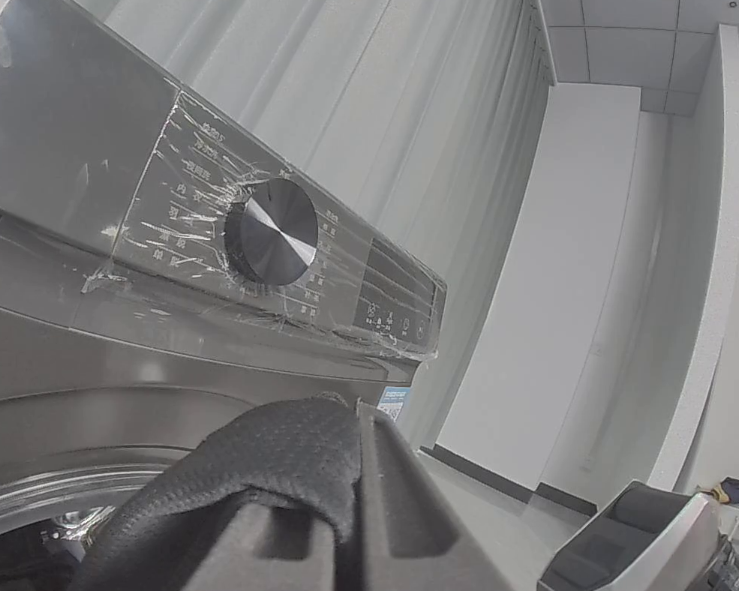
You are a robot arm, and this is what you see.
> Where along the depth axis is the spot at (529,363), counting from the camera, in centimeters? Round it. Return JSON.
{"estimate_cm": 248}
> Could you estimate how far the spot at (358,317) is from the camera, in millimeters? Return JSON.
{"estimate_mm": 310}
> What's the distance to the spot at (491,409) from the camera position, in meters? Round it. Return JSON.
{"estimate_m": 2.52}
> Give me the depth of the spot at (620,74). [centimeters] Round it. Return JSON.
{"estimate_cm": 230}
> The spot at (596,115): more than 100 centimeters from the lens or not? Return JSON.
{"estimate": true}
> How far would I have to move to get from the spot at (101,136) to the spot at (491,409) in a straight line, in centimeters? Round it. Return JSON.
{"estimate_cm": 269}
